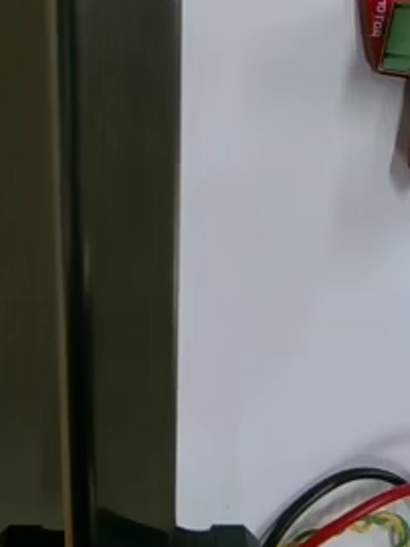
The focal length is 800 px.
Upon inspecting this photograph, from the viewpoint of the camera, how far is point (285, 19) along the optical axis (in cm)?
11.4

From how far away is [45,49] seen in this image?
0.096 m

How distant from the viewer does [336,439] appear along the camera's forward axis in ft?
0.495

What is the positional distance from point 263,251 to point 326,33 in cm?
3.5

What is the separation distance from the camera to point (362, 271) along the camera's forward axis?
141mm

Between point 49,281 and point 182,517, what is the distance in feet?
0.165

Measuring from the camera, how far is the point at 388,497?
15.7 cm

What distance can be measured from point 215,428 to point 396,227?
0.046 meters

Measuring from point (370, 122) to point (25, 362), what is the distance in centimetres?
6.6

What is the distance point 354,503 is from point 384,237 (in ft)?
0.173

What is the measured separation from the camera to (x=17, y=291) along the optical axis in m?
0.106

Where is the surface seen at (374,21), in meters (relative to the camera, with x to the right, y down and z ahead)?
(0.026, -0.039, 0.121)

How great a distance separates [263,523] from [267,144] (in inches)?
2.71

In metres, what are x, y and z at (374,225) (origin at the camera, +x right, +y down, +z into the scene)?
(0.029, -0.009, 0.139)

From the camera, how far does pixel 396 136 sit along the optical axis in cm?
13.5

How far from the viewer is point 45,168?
0.333 ft

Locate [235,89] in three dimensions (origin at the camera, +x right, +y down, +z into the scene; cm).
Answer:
(0.4, -2.7, 11.3)

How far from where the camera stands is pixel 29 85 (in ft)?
0.316
